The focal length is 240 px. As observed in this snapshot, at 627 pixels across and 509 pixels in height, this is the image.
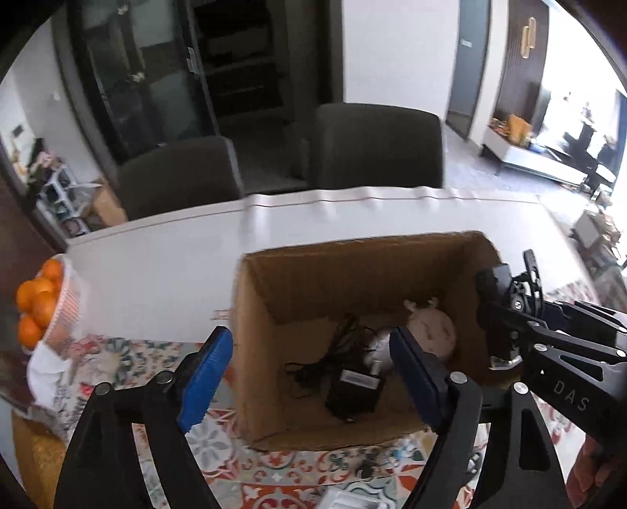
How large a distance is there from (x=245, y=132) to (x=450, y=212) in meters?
2.524

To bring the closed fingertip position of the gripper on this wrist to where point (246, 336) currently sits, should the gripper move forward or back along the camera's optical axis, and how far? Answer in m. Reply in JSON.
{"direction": "forward", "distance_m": 0.038}

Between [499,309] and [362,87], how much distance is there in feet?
4.018

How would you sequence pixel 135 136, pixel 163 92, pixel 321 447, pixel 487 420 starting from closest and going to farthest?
pixel 487 420
pixel 321 447
pixel 163 92
pixel 135 136

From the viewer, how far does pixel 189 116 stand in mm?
1066

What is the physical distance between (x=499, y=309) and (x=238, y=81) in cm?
323.8

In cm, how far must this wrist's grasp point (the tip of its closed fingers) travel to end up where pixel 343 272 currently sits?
9.8

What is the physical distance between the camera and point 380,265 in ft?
0.701

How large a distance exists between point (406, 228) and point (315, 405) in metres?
0.324

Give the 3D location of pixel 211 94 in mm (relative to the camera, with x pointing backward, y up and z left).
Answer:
(-2266, 2150, 1246)

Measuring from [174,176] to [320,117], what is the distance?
386 millimetres

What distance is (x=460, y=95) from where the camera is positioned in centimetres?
226.4

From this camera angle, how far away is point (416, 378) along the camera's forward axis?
8.2cm

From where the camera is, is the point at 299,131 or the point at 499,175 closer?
the point at 299,131

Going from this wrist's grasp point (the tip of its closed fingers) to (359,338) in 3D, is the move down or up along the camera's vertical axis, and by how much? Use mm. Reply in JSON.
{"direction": "down", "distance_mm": 46}

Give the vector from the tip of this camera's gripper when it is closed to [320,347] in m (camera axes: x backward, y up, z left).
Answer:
(-0.156, -0.066, -0.012)

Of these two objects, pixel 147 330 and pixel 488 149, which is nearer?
pixel 147 330

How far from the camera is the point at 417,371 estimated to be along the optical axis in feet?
0.271

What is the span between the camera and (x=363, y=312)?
298 millimetres

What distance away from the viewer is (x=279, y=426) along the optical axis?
200mm

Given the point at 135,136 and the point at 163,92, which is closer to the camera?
the point at 163,92

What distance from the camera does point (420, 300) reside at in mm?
285

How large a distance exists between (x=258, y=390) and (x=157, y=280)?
31.7cm

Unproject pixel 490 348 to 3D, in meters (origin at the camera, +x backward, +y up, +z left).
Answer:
(-0.119, -0.054, -0.118)

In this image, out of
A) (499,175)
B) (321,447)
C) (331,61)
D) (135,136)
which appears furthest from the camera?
(499,175)

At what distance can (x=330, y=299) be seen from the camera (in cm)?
26.0

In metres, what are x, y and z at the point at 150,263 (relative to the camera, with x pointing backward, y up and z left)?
(-0.395, 0.006, 0.313)
